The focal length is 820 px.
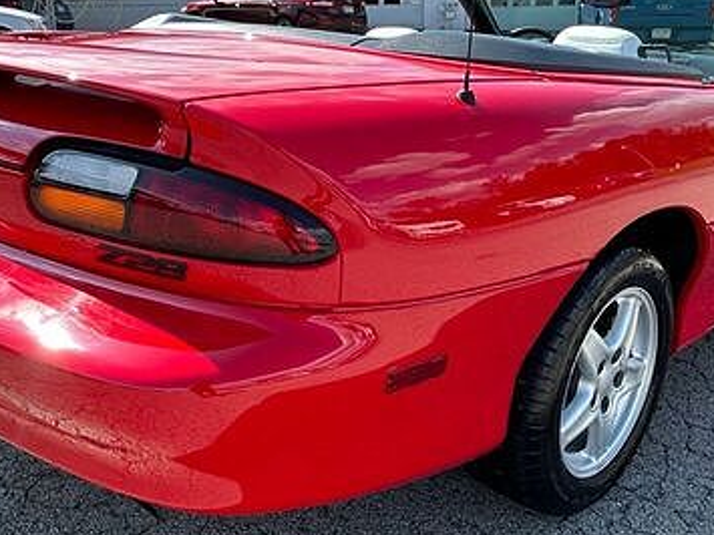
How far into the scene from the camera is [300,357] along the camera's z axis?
4.52ft

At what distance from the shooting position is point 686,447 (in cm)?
247

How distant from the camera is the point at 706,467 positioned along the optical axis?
2.36 metres

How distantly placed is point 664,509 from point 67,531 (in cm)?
153

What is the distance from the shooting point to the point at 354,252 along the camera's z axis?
1414mm

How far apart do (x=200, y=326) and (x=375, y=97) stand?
0.54 metres

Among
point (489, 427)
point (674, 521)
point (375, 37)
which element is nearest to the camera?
point (489, 427)

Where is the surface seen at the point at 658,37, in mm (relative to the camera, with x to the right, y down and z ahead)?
(1201, -917, 3219)

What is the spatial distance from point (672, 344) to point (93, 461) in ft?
5.41

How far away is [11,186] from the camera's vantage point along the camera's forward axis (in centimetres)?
166

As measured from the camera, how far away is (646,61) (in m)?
2.29

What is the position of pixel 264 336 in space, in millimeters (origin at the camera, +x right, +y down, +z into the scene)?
(-154, 116, 1384)

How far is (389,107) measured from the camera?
1532 millimetres

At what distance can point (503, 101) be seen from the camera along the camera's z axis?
172 cm

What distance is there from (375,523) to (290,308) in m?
0.92

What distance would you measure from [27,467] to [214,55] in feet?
4.08

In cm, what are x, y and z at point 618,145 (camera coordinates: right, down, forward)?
(61, -28, 190)

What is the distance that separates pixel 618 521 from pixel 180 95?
1.53 m

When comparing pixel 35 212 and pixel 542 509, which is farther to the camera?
pixel 542 509

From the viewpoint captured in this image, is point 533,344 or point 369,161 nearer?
point 369,161

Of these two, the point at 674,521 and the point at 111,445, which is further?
the point at 674,521

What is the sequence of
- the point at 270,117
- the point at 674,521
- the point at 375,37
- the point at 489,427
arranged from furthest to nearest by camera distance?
the point at 375,37 > the point at 674,521 > the point at 489,427 > the point at 270,117

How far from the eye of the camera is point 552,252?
1753 millimetres
